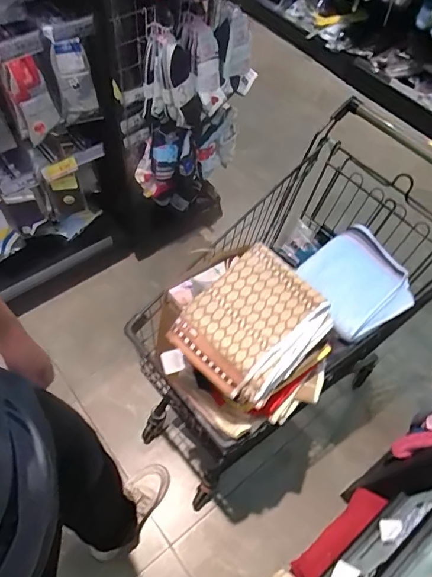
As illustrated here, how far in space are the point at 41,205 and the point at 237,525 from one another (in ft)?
3.76

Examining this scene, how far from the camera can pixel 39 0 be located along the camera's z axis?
1020 mm

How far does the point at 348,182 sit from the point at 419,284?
0.28 m

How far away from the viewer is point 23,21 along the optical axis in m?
0.97

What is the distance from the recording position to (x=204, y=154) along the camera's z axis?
4.482 ft

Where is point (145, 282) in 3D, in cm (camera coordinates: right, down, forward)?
(-28.6, -2.3, 171.1)

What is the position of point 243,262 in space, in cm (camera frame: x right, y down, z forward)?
(4.5, -4.3, 68.6)

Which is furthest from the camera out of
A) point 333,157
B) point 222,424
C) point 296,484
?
point 296,484

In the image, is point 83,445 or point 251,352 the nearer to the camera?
point 251,352

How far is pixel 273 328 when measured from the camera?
657 mm

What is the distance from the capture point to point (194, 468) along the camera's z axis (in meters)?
1.32

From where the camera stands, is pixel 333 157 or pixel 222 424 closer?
pixel 222 424

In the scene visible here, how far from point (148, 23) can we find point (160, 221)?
0.67 m

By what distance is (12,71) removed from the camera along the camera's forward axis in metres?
1.00

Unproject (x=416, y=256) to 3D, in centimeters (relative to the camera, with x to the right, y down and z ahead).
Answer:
(43.6, -6.9, 92.2)

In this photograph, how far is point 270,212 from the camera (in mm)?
1032

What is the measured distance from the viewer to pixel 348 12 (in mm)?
2222

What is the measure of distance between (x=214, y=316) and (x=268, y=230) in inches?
18.75

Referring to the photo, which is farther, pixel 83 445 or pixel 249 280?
pixel 83 445

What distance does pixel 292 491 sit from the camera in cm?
133.5

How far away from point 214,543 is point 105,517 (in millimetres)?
396

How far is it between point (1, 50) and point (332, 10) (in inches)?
81.21

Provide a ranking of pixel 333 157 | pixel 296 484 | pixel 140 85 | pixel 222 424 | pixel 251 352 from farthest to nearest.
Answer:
pixel 296 484 → pixel 140 85 → pixel 333 157 → pixel 222 424 → pixel 251 352
